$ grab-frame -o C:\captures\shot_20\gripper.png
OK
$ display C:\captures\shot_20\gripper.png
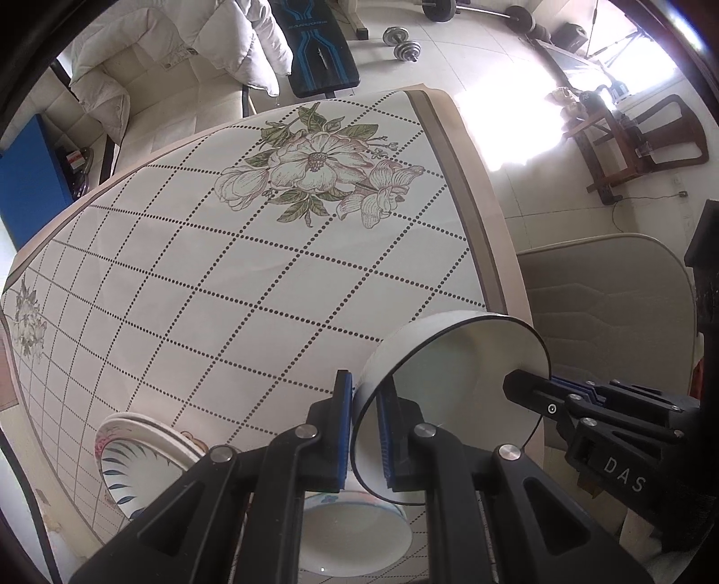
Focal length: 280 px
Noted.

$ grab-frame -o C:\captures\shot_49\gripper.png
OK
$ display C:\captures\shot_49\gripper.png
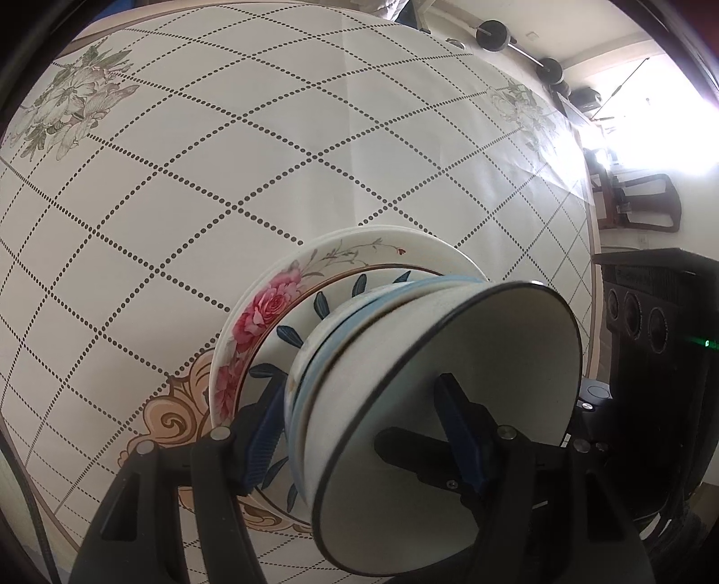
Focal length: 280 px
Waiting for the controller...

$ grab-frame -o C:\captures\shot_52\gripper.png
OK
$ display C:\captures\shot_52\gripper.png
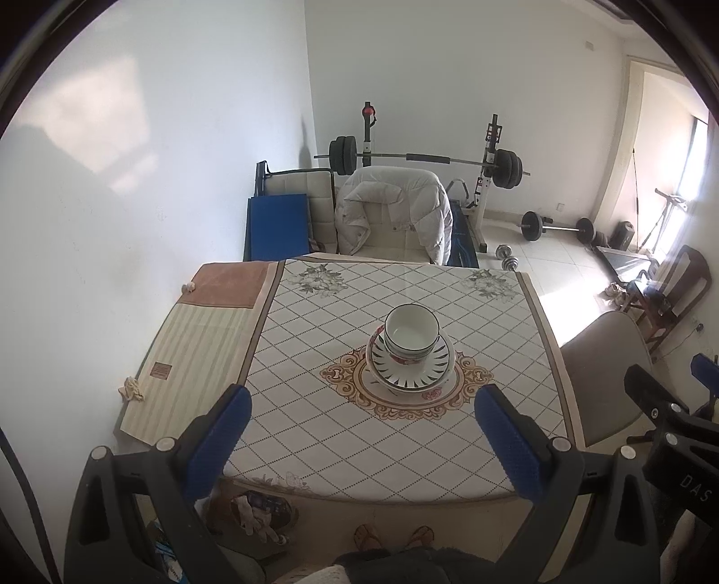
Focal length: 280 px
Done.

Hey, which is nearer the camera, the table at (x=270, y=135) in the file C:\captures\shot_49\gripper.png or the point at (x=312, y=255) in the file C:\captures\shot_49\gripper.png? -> The point at (x=312, y=255) in the file C:\captures\shot_49\gripper.png.
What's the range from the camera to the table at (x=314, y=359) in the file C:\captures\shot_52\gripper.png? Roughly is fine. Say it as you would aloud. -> Six hundred thirty-eight millimetres.
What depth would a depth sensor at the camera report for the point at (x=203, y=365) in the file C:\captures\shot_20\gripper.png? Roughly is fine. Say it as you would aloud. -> Two hundred nineteen millimetres.
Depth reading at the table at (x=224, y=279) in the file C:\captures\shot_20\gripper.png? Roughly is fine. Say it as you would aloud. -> Two hundred twenty millimetres.
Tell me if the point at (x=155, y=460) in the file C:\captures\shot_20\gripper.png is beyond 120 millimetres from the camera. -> Yes.
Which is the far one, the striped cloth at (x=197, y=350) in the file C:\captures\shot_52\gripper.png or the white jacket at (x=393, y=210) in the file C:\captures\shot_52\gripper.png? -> The white jacket.
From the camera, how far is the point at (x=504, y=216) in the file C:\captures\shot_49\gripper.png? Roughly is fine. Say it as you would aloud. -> Two hundred twenty-seven millimetres.
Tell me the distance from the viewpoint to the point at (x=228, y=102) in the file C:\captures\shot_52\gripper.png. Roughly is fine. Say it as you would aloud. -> Eight hundred seventeen millimetres.
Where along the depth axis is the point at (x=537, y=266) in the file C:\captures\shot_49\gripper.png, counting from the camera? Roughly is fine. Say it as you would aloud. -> Two hundred fifty-one millimetres.
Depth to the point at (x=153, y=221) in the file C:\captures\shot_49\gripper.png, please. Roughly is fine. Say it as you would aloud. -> One hundred twenty-seven millimetres.
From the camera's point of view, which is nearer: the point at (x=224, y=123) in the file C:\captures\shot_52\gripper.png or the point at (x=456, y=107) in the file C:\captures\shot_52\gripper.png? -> The point at (x=224, y=123) in the file C:\captures\shot_52\gripper.png.
